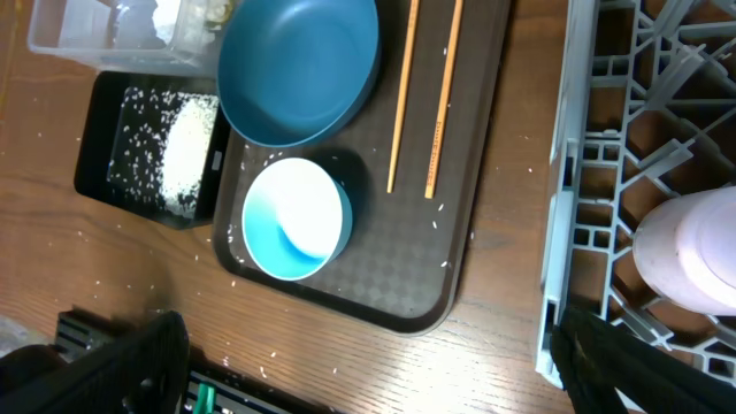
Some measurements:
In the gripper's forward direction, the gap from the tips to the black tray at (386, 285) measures 228 mm.
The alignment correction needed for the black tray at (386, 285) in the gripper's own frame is 20 mm to the right and 152 mm down.
